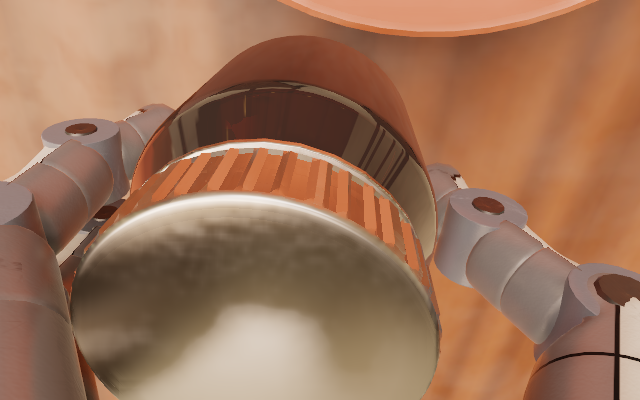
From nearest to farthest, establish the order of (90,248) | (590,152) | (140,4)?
(90,248) < (140,4) < (590,152)

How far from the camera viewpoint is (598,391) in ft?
0.197

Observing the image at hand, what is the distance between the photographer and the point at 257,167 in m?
0.061

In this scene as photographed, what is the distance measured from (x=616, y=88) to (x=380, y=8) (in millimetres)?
120

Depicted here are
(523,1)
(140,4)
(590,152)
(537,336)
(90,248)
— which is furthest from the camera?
(590,152)

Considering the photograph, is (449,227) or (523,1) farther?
(523,1)

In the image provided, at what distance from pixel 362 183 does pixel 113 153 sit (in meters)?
0.063

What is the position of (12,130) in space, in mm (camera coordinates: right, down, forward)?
(-151, -34, 211)

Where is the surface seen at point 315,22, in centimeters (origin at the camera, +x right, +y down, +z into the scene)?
(-0.2, -7.3, 17.8)

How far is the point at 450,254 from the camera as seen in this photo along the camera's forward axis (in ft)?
0.345

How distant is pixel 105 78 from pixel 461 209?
17.0 cm

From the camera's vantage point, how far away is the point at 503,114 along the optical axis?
0.192 m

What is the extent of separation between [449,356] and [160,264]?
251 mm

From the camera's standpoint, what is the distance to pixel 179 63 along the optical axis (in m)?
0.189

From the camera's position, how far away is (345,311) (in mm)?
63

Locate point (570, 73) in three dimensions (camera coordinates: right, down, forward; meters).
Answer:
(0.106, -0.053, 0.182)

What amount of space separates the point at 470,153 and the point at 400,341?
6.10 inches

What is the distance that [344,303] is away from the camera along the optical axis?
0.062m

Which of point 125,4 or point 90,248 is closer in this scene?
point 90,248

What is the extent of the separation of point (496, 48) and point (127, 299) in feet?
0.563

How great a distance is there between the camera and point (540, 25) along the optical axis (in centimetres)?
17.3

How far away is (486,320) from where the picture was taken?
10.00 inches

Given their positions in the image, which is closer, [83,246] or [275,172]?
[275,172]
